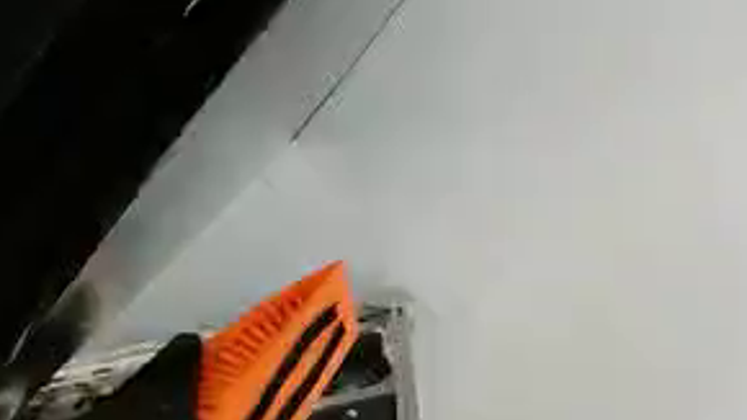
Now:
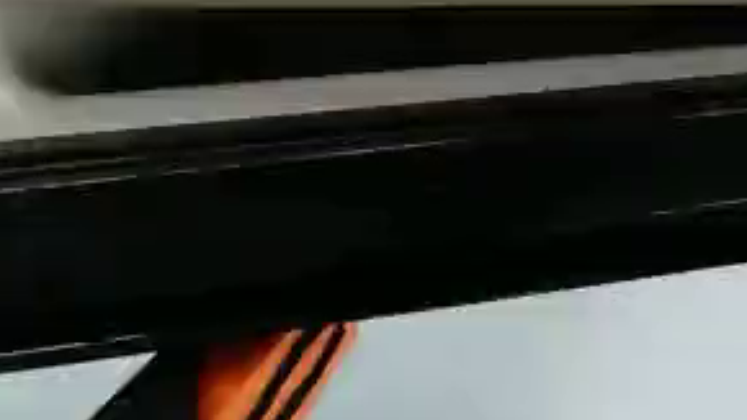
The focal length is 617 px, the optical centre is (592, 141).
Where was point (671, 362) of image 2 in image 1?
[494, 154]
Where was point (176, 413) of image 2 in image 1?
on the gripper
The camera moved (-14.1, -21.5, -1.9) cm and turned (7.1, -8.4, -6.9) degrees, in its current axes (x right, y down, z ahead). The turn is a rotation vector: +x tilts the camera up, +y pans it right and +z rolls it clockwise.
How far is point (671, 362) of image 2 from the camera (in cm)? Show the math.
Same point in image 1: (494, 154)
Lens distortion: small
With the camera's turn undone = (494, 154) rotated by (-7.1, 8.4, 6.9) degrees = (579, 224)
Shift in y = 224 - 362 = -138 px
Pixels from centre = 224 - 141 = 83 px
Depth = (focal length × move down - pixels from centre × move ahead) / shift = (617 × (-21.5) - 83 × (-1.9)) / (-138) = (-13265.5 - (-157.7)) / (-138) = -13107.8 / (-138) = 95.0 cm
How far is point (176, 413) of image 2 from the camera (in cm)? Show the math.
Same point in image 1: it moves with the camera, so can't triangulate
Depth by eye ≈ 11.7 cm
